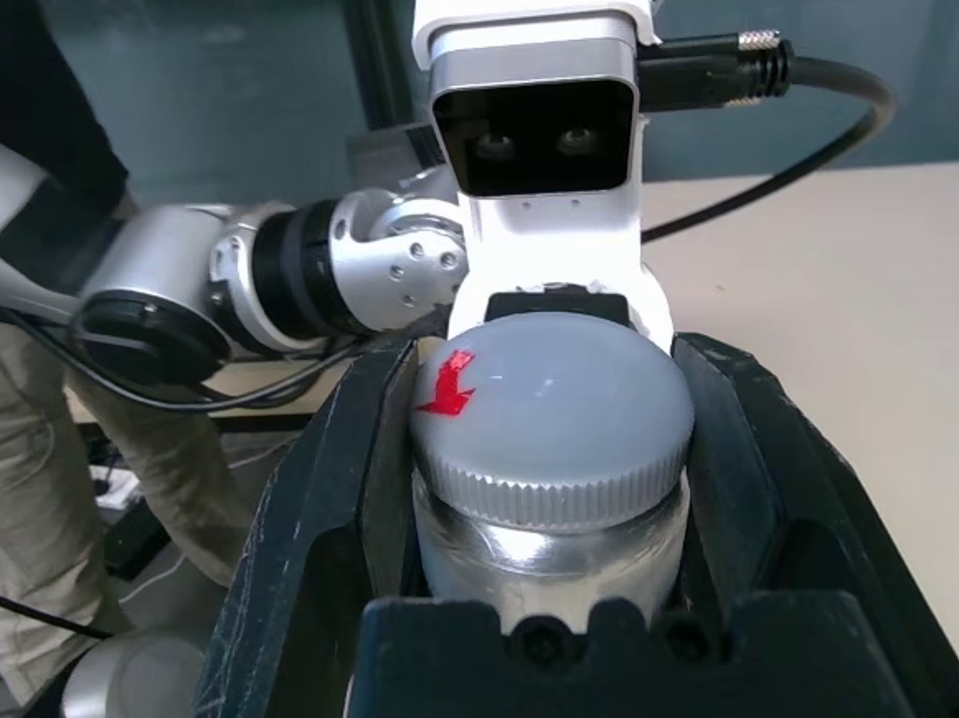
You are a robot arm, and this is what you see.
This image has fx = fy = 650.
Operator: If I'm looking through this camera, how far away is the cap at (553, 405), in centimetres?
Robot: 11.4 centimetres.
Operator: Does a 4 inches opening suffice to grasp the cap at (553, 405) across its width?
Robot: Yes.
